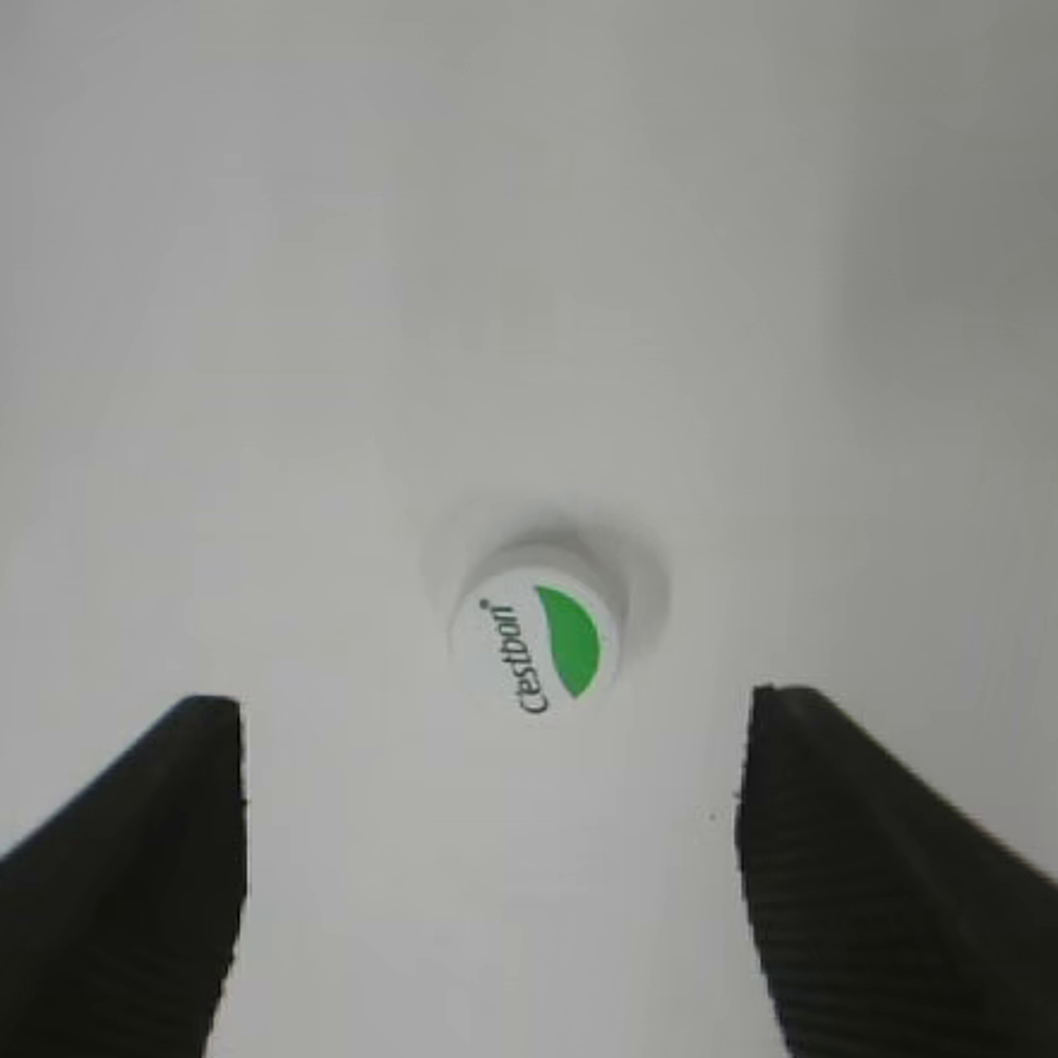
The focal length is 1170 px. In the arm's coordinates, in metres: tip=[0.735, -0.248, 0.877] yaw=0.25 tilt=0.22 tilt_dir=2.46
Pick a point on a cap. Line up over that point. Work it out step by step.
Cap: pixel (536, 639)
Where the gripper would land: (551, 560)
Gap right in the image: about -0.002 m
Gap up in the image: about -0.014 m
Image right, in the arm's axes = (cos(yaw), sin(yaw)) = (cos(0.25), sin(0.25)) = (0.969, 0.247)
Image up, in the arm's axes = (-sin(yaw), cos(yaw)) = (-0.247, 0.969)
Move = gap right * image right + gap up * image up = -0.002 * (0.969, 0.247) + (-0.014) * (-0.247, 0.969) = (0.002, -0.014) m
Target = tip + move = (0.735, -0.248) + (0.002, -0.014) = (0.737, -0.262) m
Distance to move = sqrt(0.002^2 + (-0.014)^2) = 0.014 m
Already lined up (within 0.02 m)? 0.014 < 0.02, so yes
